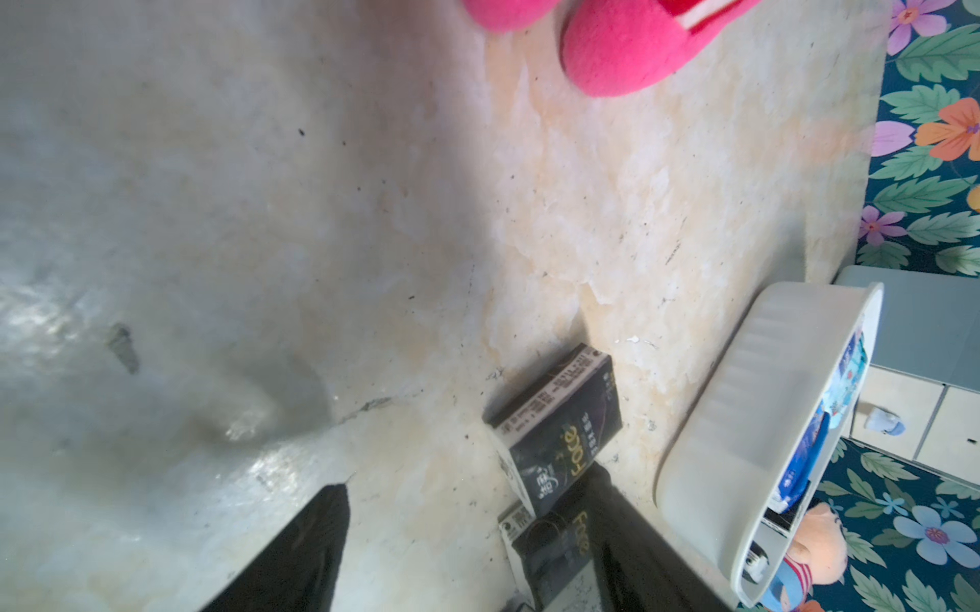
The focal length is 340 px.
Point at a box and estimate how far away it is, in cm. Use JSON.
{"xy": [559, 422], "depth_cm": 14.1}
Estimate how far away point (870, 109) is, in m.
0.363
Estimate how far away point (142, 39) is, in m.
0.070
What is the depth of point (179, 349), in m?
0.085
